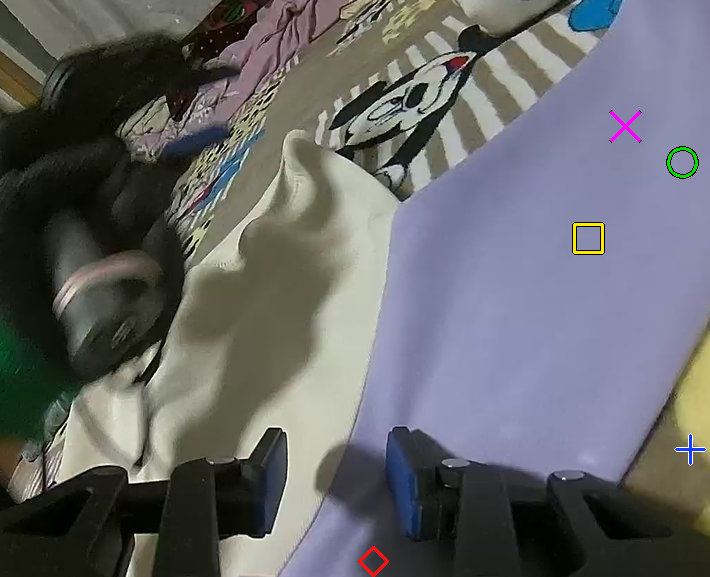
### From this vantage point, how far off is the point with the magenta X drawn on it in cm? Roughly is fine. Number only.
16

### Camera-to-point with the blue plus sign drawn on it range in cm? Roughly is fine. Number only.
9

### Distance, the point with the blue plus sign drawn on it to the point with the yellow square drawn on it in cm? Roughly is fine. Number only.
8

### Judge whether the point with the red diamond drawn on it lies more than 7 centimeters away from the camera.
Yes.

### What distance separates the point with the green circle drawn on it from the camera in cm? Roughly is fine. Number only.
13

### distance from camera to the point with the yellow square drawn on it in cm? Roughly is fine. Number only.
15

